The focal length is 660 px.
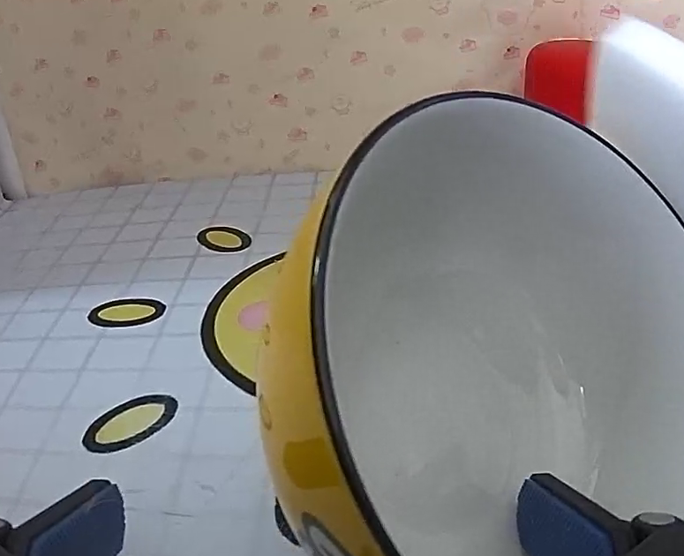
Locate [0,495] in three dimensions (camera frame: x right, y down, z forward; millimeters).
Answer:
(-104, 65, 172)

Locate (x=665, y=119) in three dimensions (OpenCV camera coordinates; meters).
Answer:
(0.071, -0.036, 0.128)

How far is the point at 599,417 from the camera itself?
0.149m

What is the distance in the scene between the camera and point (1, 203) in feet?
1.261

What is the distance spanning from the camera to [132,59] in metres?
0.354

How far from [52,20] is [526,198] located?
0.319 metres

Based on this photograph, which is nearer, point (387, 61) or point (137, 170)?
point (387, 61)

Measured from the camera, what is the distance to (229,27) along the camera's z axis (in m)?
0.346

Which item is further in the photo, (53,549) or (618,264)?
(618,264)

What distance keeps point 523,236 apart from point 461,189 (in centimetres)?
2.1

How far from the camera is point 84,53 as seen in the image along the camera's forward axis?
351mm

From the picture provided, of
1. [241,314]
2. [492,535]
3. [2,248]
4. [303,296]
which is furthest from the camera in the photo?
[2,248]

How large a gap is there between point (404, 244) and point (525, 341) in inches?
1.65

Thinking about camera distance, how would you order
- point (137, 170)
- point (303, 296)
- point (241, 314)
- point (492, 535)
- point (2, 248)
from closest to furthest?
1. point (303, 296)
2. point (492, 535)
3. point (241, 314)
4. point (2, 248)
5. point (137, 170)

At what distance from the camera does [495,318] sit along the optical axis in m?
0.146

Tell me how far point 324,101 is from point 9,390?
0.236 metres

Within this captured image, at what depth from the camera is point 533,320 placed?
0.489 ft

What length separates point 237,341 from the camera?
238 millimetres

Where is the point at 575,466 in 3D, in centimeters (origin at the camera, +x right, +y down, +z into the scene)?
(5.7, 4.4, 14.7)

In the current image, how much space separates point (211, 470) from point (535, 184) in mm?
119

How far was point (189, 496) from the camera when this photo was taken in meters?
0.173

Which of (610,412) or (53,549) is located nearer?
(53,549)

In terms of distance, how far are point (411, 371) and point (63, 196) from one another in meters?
0.325
